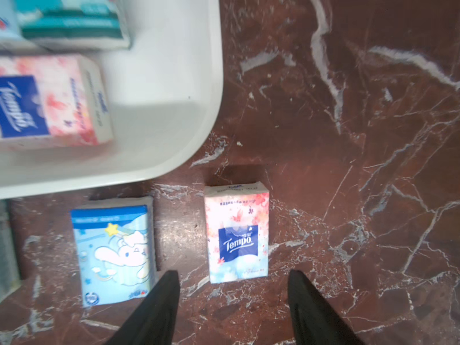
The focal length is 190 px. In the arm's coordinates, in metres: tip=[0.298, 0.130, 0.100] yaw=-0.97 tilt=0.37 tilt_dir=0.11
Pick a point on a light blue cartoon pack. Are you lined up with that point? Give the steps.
Light blue cartoon pack: pixel (113, 223)
Spot straight below the gripper: (220, 226)
Error right in the picture ≈ -0.078 m
Error up in the picture ≈ 0.008 m
Picture right, in the arm's axes = (cos(yaw), sin(yaw)) = (cos(-0.97), sin(-0.97)) = (0.565, -0.825)
Picture up, in the arm's axes = (-sin(yaw), cos(yaw)) = (0.825, 0.565)
Move = error right × picture right + error up × picture up = -0.078 × (0.565, -0.825) + 0.008 × (0.825, 0.565) = (-0.037, 0.069) m
New position = tip + move = (0.298, 0.130) + (-0.037, 0.069) = (0.261, 0.199) m
Distance to move = √((-0.037)² + 0.069²) = 0.078 m
Lined up (within 0.02 m)? 0.078 ≥ 0.02, so no
